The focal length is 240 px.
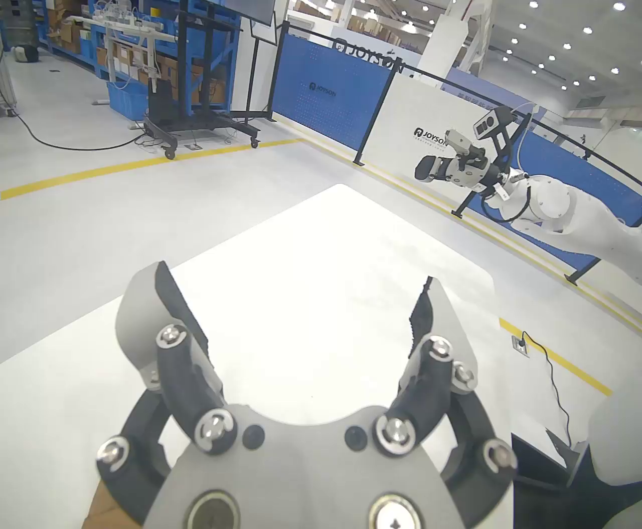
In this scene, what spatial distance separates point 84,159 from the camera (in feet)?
5.010

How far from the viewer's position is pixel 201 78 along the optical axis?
2215mm

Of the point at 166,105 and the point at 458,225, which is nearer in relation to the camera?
the point at 166,105

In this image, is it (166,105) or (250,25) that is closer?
(166,105)

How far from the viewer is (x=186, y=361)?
0.239 ft

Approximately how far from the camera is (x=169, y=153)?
5.967 feet

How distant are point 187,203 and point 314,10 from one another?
183.02 inches

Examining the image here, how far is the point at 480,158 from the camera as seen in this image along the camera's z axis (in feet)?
1.336

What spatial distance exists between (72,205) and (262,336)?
1.545m

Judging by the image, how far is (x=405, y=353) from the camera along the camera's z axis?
0.410 m

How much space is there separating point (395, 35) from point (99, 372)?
5.633 metres

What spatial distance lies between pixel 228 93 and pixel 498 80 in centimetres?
549.5

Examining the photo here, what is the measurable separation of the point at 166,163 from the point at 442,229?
8.525 feet

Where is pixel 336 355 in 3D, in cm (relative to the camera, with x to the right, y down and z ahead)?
(4.5, 13.1, 36.3)

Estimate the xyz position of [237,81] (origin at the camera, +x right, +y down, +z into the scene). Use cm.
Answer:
(-82.9, -224.3, 277.2)

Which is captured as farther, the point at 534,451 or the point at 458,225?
the point at 458,225

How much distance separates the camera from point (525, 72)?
4.260 m

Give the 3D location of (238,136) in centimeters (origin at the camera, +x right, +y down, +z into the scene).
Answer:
(-77.1, -150.3, 266.4)

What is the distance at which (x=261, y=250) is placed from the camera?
1.553 ft

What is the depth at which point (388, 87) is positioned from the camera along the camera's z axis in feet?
8.597

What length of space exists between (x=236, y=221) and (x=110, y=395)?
1402 millimetres

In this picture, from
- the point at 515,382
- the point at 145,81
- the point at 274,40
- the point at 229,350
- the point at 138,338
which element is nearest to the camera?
the point at 138,338

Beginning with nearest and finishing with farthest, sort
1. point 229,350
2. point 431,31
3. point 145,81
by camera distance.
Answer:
point 229,350
point 145,81
point 431,31
